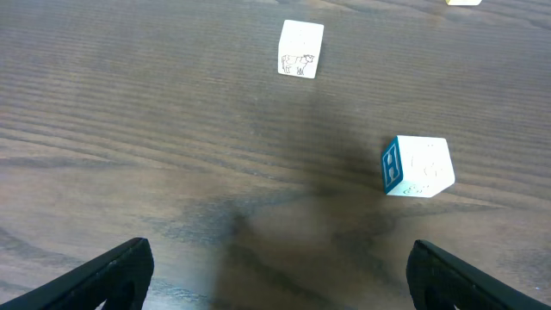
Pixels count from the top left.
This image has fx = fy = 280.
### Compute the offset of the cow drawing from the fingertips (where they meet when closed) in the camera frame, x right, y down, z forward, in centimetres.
1.4, -10.5, 12.0

